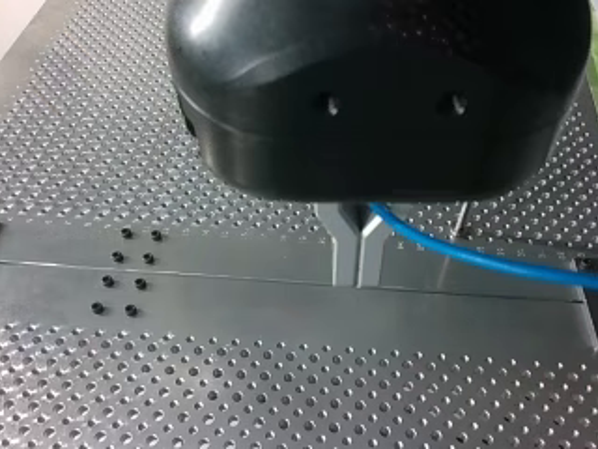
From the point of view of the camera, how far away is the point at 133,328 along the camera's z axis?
50.6 centimetres

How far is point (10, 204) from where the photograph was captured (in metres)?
0.607

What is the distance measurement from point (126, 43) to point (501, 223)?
568 mm

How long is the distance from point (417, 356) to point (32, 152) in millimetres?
485

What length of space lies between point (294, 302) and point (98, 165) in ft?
0.948

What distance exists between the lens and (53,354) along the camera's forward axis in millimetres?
489

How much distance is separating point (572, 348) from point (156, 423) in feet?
1.178

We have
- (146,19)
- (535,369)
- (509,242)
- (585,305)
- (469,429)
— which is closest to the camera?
(469,429)

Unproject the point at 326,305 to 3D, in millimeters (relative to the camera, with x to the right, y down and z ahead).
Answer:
(25, 75, 522)

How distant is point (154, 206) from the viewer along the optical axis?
1.989 ft

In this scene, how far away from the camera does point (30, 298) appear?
528mm

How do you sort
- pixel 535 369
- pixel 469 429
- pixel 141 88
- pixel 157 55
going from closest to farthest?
pixel 469 429 < pixel 535 369 < pixel 141 88 < pixel 157 55

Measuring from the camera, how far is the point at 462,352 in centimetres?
48.9

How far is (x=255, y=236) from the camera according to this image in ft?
1.897

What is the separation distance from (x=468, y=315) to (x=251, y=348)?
0.655 feet

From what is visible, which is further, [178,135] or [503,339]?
[178,135]

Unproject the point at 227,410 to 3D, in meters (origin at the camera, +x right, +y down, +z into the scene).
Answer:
(-0.058, 0.149, 0.453)

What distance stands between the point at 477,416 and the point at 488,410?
1.1cm

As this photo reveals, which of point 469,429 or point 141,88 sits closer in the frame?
point 469,429

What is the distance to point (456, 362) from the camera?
483 mm

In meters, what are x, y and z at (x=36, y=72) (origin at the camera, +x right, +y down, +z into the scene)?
(-0.346, -0.201, 0.771)

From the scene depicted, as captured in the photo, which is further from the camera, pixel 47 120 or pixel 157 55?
pixel 157 55

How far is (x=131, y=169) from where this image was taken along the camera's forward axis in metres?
0.645
